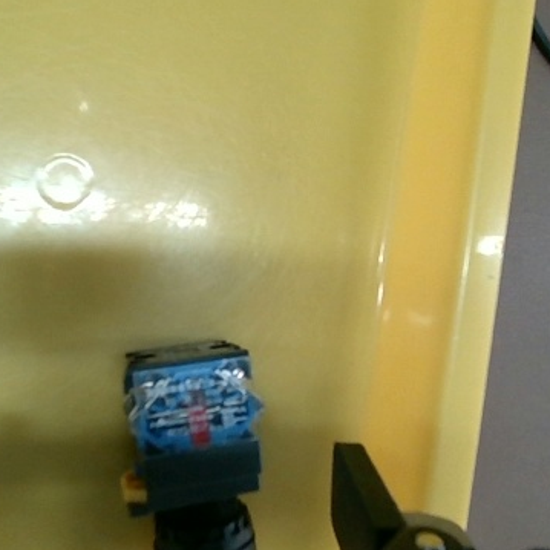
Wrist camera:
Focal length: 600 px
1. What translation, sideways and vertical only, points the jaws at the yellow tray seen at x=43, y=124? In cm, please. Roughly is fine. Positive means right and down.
[-4, -9]
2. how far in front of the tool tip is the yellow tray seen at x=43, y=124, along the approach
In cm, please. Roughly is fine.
3
